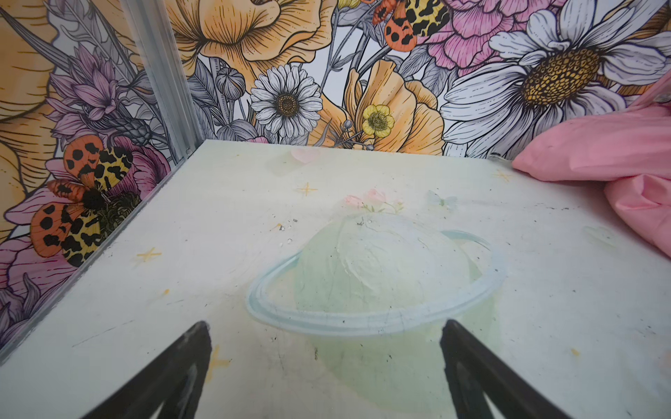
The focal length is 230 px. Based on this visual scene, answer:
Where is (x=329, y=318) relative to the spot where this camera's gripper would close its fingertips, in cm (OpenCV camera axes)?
(0.2, 4.6, 11.6)

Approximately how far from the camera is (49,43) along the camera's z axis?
24.0 centimetres

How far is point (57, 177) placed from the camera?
0.838 feet

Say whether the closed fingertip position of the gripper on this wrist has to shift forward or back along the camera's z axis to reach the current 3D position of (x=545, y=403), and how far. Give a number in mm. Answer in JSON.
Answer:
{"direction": "back", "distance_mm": 35}

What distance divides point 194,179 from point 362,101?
11.89 inches

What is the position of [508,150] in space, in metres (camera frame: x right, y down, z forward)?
(0.351, -0.094, 0.456)

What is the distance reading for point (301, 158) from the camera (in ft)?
1.333

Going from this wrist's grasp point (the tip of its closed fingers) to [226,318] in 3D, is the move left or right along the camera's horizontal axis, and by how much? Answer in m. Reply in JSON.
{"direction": "left", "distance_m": 0.087}

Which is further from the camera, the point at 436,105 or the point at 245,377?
the point at 436,105

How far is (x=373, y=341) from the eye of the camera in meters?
0.198

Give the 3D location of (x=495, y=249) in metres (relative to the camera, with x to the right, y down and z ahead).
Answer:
(0.199, 0.052, 0.278)

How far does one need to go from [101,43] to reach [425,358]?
1.592 ft

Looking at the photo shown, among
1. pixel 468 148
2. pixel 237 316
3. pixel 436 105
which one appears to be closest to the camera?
pixel 237 316

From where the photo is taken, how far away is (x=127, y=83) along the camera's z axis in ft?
1.100

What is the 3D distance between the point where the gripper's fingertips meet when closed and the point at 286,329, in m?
0.124

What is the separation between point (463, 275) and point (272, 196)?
24.9 centimetres

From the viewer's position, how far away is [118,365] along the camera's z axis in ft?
0.581

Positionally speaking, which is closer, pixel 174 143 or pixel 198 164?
pixel 198 164

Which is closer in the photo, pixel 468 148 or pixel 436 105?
pixel 436 105

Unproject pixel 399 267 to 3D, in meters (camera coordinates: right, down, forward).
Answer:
(0.077, 0.066, 0.252)

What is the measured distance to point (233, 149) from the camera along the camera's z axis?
1.374 feet

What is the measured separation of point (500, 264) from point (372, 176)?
197 millimetres

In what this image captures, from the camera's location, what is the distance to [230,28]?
366 millimetres

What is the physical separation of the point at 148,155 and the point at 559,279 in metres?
0.575

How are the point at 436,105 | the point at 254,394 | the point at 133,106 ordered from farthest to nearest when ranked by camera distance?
the point at 436,105 → the point at 133,106 → the point at 254,394

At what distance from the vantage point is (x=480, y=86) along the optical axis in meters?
0.395

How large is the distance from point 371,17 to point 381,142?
0.191 m
